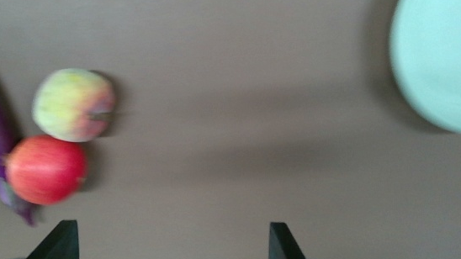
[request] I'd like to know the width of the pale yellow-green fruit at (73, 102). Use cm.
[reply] 8.0 cm
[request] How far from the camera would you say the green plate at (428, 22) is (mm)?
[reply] 351 mm
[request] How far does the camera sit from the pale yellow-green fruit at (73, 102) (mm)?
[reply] 316 mm
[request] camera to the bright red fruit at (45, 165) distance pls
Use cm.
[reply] 34.6 cm
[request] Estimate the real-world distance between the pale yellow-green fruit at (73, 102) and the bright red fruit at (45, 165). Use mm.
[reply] 84 mm
